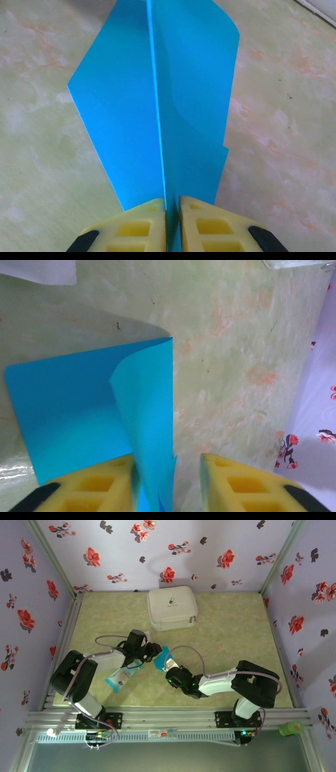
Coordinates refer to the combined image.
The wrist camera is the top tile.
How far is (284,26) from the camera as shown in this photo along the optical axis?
0.197 meters

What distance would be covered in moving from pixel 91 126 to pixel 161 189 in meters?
0.052

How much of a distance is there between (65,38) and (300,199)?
0.183 metres

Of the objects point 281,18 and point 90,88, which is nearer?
point 90,88

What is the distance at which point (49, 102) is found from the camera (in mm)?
110

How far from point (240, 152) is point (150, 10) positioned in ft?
0.401

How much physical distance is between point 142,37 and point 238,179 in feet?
0.373

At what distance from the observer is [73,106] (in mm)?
113

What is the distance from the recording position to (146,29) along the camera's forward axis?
0.476 ft

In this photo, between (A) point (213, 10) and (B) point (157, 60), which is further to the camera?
(A) point (213, 10)

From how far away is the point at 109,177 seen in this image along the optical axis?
0.106 meters

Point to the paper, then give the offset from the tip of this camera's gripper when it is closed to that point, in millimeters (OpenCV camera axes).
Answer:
(132, 116), offset (-24, -42, 27)

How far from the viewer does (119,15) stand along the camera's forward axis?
0.144 metres

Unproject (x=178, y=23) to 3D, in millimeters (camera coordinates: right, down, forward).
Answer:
(7, -78, 155)

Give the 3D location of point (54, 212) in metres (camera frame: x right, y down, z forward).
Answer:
(-0.053, 0.040, 0.094)

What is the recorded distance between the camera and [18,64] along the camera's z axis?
11.3 centimetres

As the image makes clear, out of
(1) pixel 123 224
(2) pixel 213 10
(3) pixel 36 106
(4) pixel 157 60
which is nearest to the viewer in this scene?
(1) pixel 123 224

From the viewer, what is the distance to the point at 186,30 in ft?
0.506
